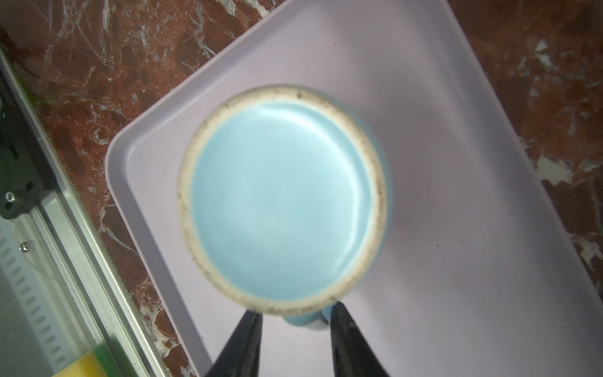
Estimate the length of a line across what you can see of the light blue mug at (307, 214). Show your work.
True size: about 5.9 cm
Opposite edges: (191, 140), (375, 258)
Apparent size = sqrt((375 - 191)^2 + (258 - 140)^2) = 219 px
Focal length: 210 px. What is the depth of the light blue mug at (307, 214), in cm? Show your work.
Distance = focal length * true size / apparent size = 210 * 5.9 / 219 = 5.7 cm
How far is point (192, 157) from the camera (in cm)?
6.1
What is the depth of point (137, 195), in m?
0.188
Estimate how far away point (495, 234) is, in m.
0.137
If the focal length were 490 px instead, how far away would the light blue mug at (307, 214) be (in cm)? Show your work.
Distance = focal length * true size / apparent size = 490 * 5.9 / 219 = 13.2 cm
